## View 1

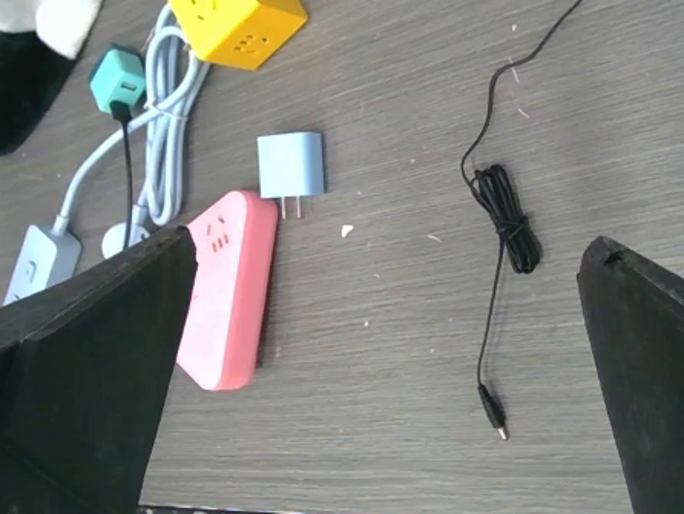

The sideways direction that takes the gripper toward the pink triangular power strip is left.
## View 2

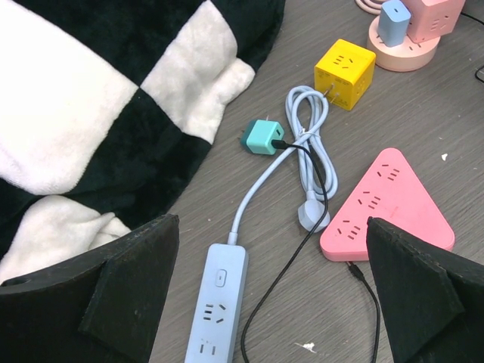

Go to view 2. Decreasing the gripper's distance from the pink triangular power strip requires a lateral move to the right.
